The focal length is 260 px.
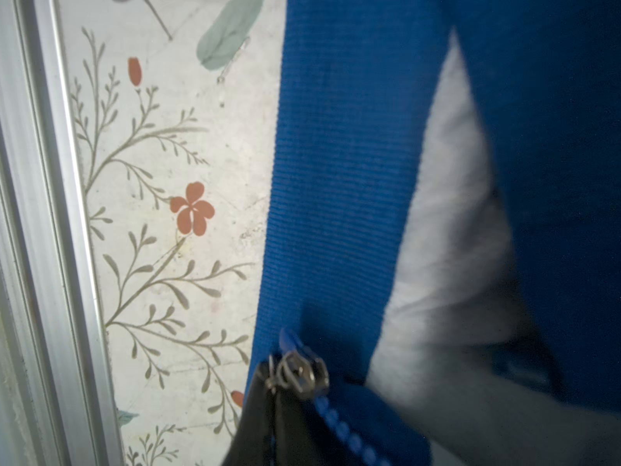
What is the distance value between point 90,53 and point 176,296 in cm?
9.4

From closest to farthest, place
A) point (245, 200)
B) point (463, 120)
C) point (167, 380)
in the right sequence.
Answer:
1. point (463, 120)
2. point (245, 200)
3. point (167, 380)

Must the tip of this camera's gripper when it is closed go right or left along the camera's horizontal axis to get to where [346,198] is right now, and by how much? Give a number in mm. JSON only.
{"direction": "right", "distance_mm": 22}

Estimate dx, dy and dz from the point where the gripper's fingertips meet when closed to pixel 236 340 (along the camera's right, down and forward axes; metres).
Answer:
(-0.020, -0.007, 0.012)

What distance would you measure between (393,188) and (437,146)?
0.015 meters

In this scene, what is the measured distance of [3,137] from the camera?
9.9 centimetres

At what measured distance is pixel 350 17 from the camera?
7.2 centimetres

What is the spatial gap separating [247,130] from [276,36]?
28mm

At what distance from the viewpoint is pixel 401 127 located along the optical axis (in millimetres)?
75

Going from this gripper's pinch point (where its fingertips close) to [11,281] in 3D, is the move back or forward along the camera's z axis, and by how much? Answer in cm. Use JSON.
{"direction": "forward", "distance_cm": 2.1}

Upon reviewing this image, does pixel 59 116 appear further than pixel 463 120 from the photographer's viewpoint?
Yes

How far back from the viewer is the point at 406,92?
0.073 meters

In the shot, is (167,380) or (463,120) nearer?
(463,120)

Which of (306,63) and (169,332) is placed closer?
(306,63)

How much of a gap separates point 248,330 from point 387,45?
0.101m

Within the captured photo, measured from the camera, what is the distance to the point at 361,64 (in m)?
0.074

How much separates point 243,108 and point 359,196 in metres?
0.048

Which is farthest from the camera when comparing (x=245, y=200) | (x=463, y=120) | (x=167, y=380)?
(x=167, y=380)

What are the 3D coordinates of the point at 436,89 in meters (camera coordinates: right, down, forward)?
(0.032, -0.035, 0.072)

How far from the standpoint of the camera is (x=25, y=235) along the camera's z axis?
0.109 meters

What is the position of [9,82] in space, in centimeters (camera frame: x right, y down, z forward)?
(-12.6, -5.9, 9.3)

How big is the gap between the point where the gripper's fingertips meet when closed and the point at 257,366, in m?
0.012

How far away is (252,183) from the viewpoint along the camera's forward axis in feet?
0.300

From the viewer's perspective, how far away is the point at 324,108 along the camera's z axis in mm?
77

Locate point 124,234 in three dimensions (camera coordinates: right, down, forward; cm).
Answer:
(-8.0, 0.1, 10.3)

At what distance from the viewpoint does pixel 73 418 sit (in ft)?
0.429

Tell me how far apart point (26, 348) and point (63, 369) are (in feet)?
0.083
